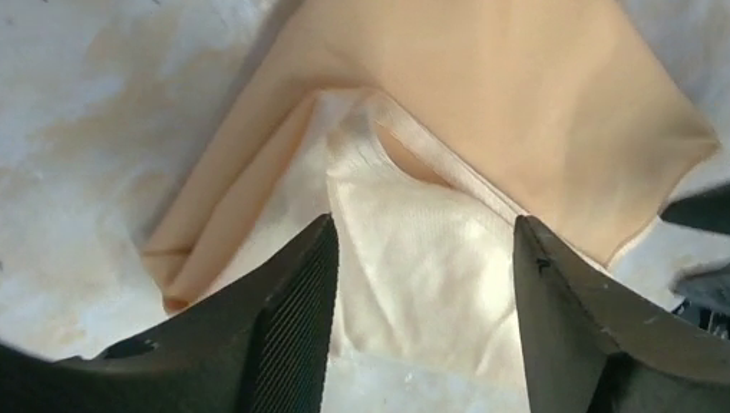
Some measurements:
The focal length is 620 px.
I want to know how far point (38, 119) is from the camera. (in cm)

14.8 centimetres

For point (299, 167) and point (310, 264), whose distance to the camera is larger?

Point (299, 167)

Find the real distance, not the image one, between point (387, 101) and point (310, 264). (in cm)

9.2 centimetres

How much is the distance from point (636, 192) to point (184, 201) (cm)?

23.9 centimetres

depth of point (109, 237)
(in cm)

17.1 centimetres

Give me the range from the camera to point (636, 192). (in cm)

31.8 centimetres

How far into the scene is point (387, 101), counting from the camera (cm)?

19.5 centimetres

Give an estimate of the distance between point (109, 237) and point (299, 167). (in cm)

5.3 centimetres

